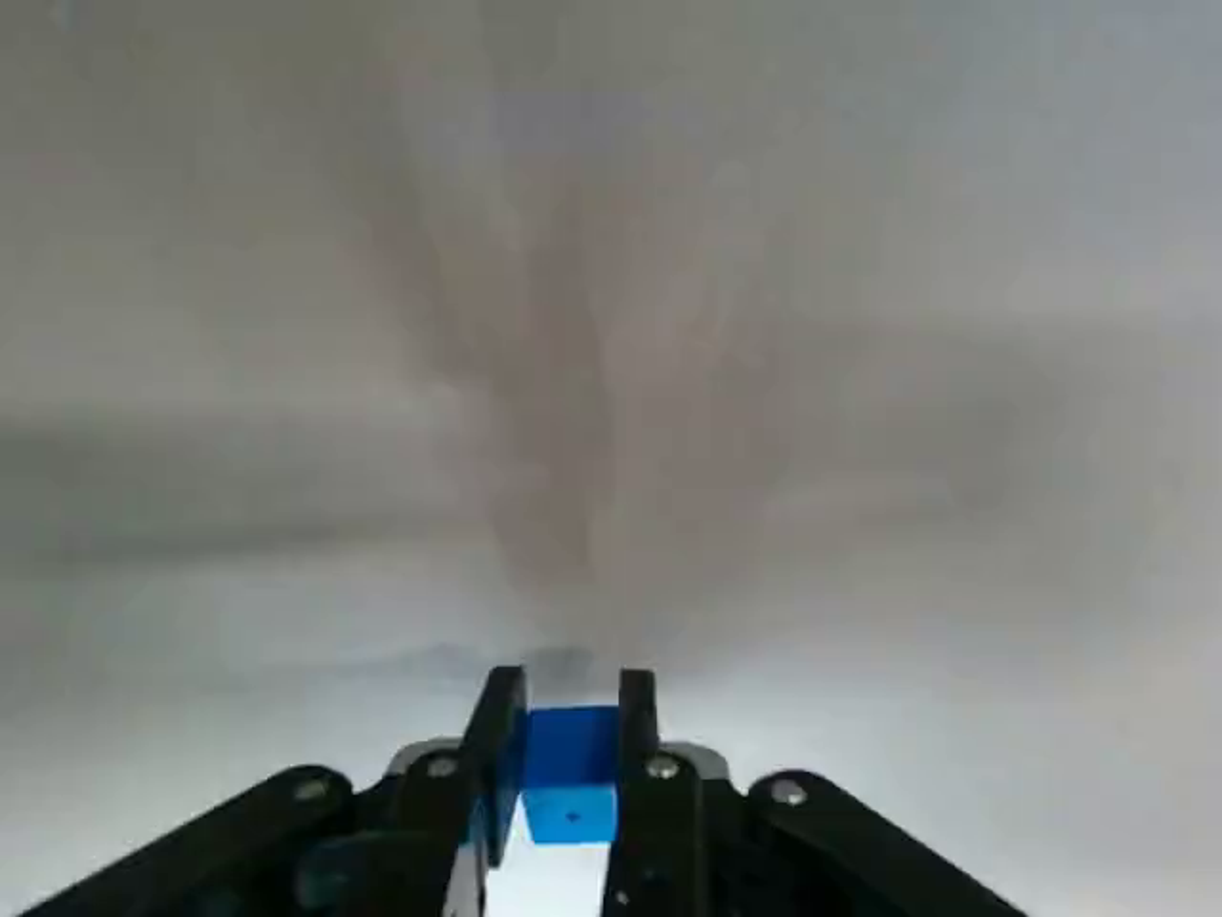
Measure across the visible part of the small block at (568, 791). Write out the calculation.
Physical span ≈ 2.7 cm
Edges: (568, 707), (568, 843)
Apparent span = 843 - 707 = 136 px
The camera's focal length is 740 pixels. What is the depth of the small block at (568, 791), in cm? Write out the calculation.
Distance = focal length · physical span / apparent span = 740 · 2.7 / 136 = 14.7 cm
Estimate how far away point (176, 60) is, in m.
0.121
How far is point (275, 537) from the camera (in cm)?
16.1
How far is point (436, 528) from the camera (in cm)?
15.9
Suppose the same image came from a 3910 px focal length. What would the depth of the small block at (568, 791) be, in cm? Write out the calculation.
Distance = focal length · physical span / apparent span = 3910 · 2.7 / 136 = 77.6 cm
